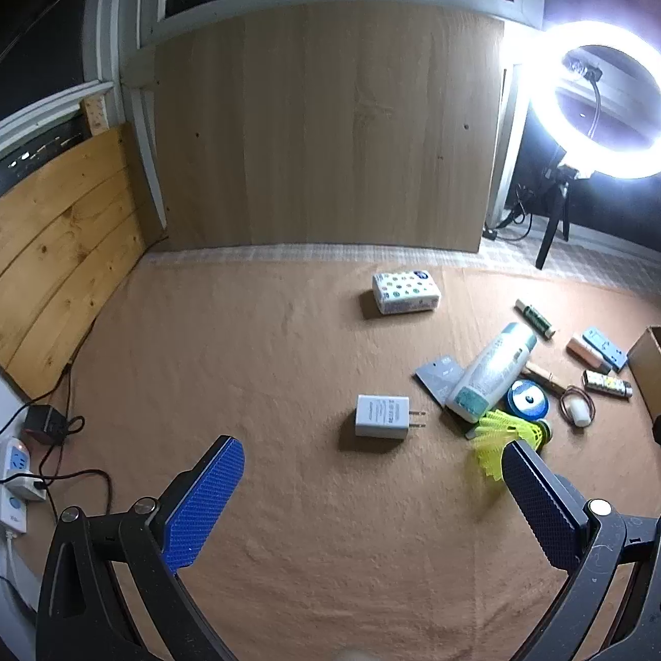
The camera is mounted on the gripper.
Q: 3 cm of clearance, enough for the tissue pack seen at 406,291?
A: No.
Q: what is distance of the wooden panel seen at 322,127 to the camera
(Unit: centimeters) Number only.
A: 36.1
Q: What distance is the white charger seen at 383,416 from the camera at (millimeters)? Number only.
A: 265
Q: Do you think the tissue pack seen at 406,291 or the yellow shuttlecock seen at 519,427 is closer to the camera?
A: yellow shuttlecock
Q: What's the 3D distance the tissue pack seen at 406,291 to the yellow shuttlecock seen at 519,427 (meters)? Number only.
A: 0.201
